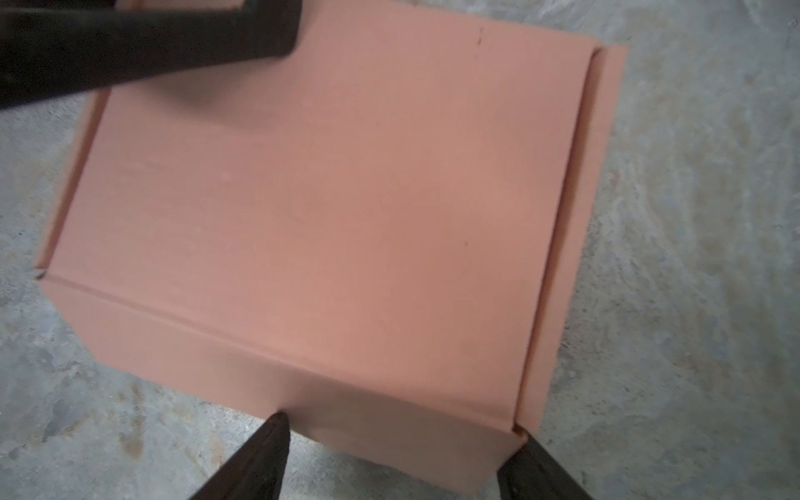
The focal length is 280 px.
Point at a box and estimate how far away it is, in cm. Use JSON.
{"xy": [312, 242], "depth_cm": 7.7}
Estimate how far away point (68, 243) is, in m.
0.081
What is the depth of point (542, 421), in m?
0.110
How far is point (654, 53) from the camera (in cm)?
11.7
